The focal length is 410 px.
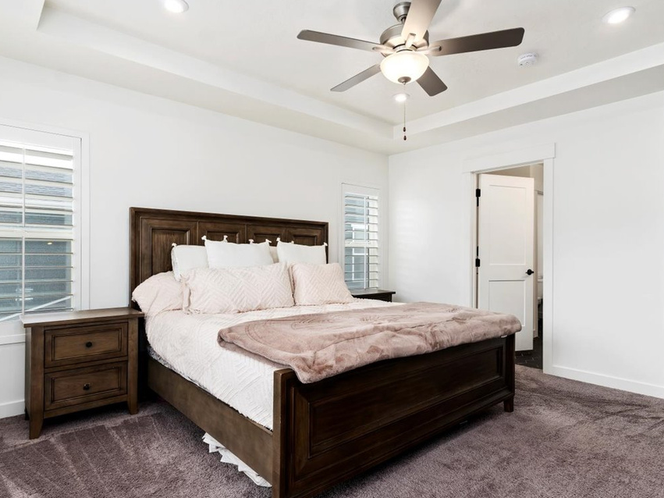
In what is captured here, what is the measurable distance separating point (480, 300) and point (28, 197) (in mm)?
4389

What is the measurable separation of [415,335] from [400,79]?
1492mm

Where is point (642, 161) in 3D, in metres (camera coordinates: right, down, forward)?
(2.61, -0.74, 3.39)

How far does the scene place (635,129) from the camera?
3.42 m

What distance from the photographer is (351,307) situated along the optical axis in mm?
3393

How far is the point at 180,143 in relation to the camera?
370 cm

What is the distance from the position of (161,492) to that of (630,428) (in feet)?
9.54

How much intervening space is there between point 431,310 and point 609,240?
1.90 meters

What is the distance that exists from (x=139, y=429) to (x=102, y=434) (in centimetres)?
21

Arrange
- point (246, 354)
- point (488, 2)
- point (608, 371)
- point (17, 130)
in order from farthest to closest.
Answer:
point (608, 371), point (17, 130), point (488, 2), point (246, 354)

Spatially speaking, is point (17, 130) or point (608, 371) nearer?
point (17, 130)

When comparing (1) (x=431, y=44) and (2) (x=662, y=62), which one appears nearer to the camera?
(1) (x=431, y=44)

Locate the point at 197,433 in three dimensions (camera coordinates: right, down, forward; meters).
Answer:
(-0.86, 1.18, 2.60)

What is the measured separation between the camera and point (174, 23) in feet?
8.96

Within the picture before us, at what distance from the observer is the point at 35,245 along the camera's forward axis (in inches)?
117

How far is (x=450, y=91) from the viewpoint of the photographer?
3775 mm

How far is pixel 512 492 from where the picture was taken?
196 centimetres

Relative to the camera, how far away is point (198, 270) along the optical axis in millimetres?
3117

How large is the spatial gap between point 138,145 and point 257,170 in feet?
3.81

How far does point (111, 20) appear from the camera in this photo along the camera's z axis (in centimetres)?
271

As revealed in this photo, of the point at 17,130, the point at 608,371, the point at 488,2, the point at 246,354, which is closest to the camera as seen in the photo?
the point at 246,354

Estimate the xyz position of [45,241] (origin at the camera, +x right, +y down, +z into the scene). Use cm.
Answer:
(-209, -5, 302)

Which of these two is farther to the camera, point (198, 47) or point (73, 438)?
point (198, 47)
